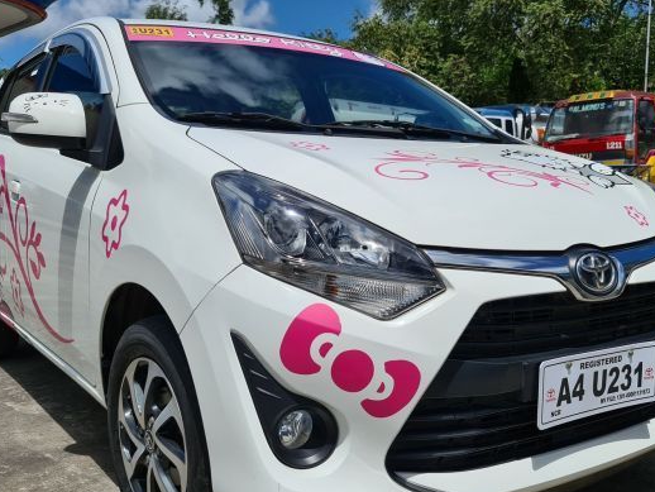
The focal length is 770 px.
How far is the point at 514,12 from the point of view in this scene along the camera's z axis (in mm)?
26864

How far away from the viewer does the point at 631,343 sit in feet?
6.55

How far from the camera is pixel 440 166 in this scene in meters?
2.24

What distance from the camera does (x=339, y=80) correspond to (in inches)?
123

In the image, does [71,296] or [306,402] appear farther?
[71,296]

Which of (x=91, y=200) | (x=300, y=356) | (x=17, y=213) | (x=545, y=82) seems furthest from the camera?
(x=545, y=82)

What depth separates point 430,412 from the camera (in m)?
1.77

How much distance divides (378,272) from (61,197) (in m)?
1.45

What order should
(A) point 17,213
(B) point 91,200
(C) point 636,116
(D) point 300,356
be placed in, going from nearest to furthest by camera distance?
(D) point 300,356 < (B) point 91,200 < (A) point 17,213 < (C) point 636,116

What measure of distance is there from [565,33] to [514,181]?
2642 centimetres

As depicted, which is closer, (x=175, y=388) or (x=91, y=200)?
(x=175, y=388)

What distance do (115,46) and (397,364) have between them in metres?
1.71

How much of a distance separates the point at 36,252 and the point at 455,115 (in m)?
1.77

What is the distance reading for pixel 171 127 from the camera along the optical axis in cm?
229

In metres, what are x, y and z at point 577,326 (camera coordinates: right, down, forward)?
(0.63, 0.20, 1.89)

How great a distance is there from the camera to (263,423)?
176cm

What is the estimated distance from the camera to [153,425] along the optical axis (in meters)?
2.16

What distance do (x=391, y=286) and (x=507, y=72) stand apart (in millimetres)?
32854

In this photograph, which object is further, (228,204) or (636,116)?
(636,116)

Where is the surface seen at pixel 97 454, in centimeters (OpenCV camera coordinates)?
(-87, 80, 296)

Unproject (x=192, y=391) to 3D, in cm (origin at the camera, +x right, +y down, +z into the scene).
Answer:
(-34, 36, 194)

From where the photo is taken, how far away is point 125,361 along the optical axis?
225cm

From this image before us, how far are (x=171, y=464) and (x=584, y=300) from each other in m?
1.19
